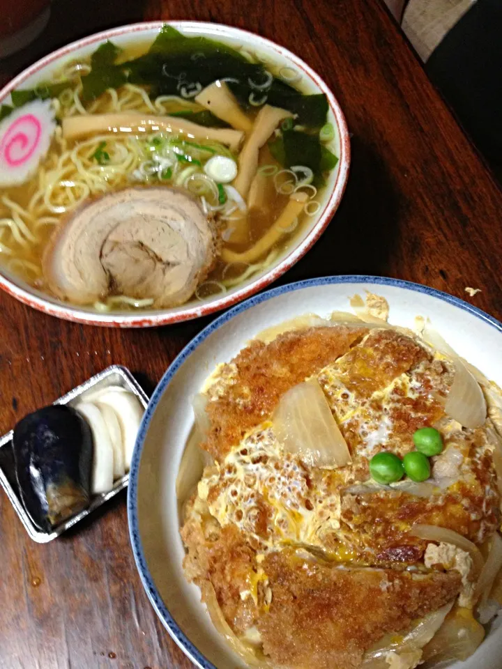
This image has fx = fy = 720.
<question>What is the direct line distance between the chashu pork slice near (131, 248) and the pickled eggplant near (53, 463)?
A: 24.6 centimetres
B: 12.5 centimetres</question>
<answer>B: 12.5 centimetres</answer>
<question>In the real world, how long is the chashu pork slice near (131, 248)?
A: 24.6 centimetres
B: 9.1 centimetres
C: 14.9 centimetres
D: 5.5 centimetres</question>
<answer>B: 9.1 centimetres</answer>
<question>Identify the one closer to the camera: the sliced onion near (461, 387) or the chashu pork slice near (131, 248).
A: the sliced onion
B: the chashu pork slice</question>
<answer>A: the sliced onion</answer>
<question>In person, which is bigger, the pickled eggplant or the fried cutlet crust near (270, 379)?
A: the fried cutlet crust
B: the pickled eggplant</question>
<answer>A: the fried cutlet crust</answer>
